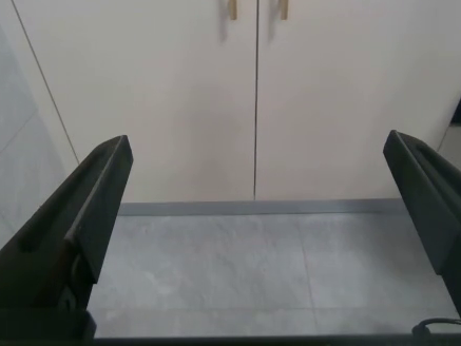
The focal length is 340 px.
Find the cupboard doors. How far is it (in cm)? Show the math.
Location: (246, 72)
Endpoints: (47, 84), (254, 84)
Size in the image = 254 - 47 = 207 px
True size ≈ 39.2 cm
Distance = focal length × true size / size in the image = 340 × 39.2 / 207 = 64.4 cm
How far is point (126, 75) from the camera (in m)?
0.64
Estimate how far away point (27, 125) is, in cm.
63.4
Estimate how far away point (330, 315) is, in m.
0.78
